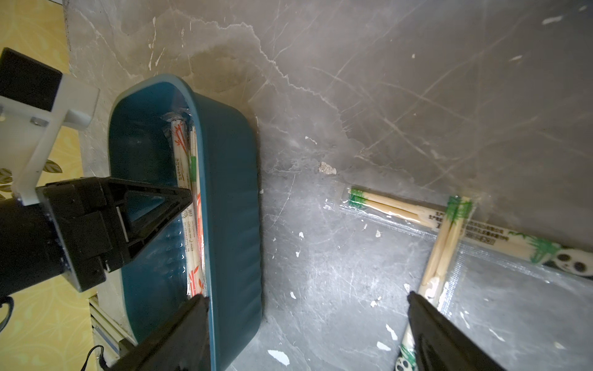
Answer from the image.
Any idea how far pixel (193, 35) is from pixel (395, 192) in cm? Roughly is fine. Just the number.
26
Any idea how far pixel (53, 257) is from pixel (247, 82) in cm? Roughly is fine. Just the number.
20
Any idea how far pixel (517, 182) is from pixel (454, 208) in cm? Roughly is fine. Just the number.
3
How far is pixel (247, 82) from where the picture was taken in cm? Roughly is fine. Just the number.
20
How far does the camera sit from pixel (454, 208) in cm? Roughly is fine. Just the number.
12
